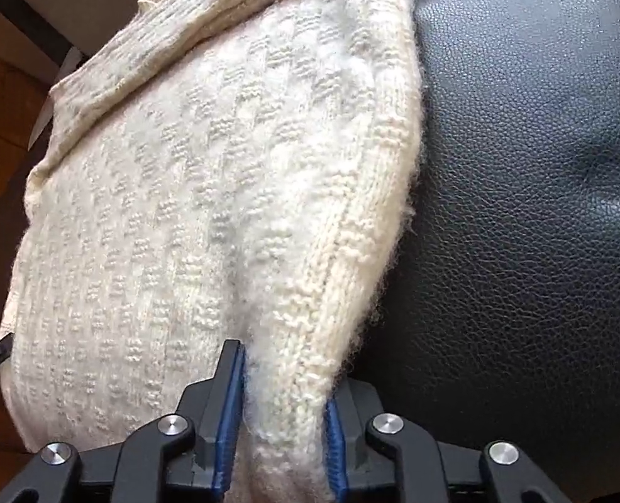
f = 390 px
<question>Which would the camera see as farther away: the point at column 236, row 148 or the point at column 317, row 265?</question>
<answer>The point at column 236, row 148 is farther.</answer>
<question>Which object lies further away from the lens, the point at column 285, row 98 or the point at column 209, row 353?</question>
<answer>That would be the point at column 285, row 98.</answer>
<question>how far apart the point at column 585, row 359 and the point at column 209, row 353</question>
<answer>approx 12.9 cm</answer>
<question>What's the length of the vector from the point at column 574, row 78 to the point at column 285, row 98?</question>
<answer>Around 12.4 cm.</answer>
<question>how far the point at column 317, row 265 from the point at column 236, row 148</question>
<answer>approx 8.2 cm</answer>
